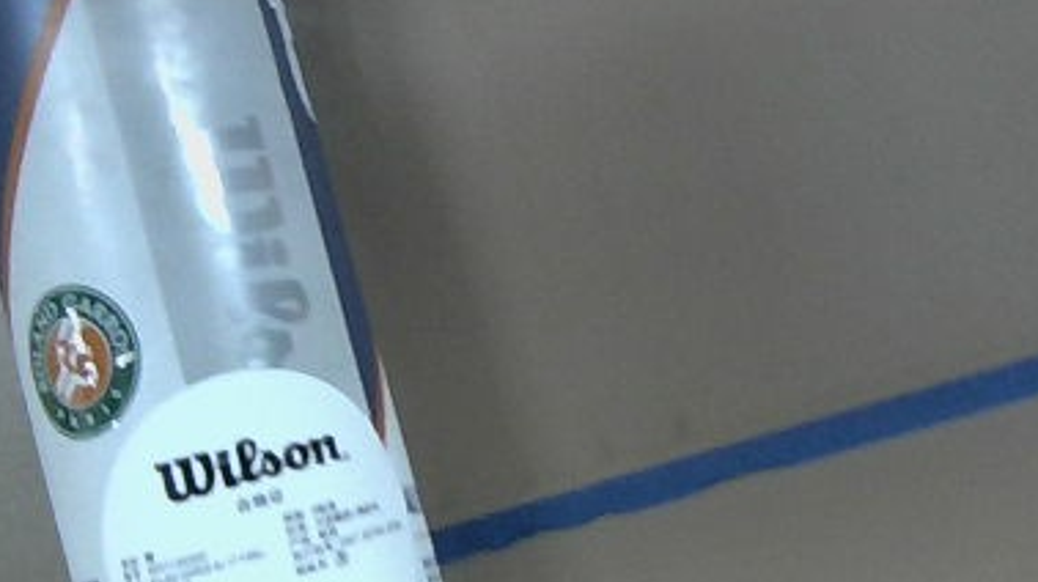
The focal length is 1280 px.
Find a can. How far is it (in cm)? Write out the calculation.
Pixel: (248, 558)
Edge pixels: (33, 425), (371, 341)
Size in pixels = √((371 - 33)² + (425 - 341)²) = 348 px
True size ≈ 6.9 cm
Depth = focal length · true size / size in pixels = 1280 · 6.9 / 348 = 25.4 cm
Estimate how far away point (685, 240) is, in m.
0.324
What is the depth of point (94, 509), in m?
0.247
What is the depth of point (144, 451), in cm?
24.3
